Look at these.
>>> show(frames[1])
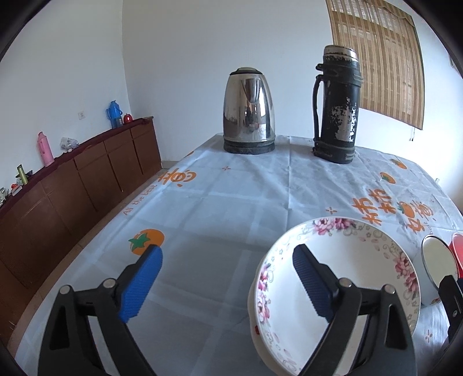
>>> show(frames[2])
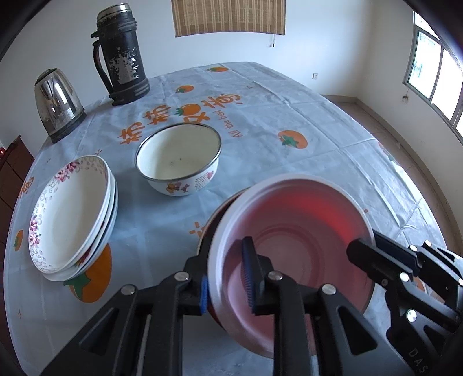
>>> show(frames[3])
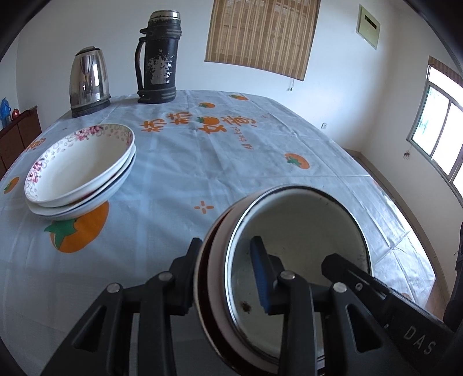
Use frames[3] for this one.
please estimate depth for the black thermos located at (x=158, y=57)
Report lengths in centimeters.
37.7 cm.
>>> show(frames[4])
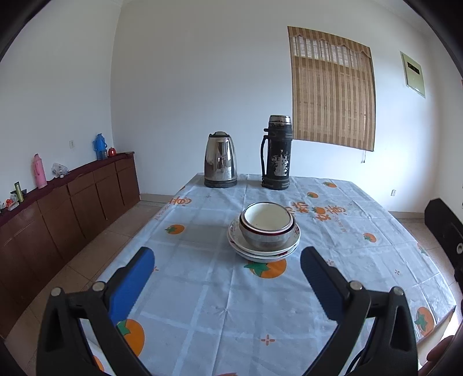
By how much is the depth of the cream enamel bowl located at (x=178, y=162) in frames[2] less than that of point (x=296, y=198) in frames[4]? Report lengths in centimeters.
44.3 cm.
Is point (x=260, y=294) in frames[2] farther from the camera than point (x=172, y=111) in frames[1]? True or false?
False.
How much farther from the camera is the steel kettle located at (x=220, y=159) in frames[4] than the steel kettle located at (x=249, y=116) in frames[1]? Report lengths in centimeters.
33.6 cm.
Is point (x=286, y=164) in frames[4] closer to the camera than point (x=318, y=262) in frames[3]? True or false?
False.
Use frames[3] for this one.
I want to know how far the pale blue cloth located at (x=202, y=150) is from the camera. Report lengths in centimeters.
28.8 cm.
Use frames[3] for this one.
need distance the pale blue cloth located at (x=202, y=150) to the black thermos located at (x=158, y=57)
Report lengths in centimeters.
38.7 cm.
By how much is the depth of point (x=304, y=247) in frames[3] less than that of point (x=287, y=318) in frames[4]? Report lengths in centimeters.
11.9 cm.
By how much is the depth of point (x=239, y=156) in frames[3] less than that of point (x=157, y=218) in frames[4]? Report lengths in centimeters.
26.7 cm.
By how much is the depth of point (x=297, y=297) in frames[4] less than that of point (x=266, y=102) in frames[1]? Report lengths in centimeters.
15.1 cm.
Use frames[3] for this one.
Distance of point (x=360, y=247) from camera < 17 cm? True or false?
True.
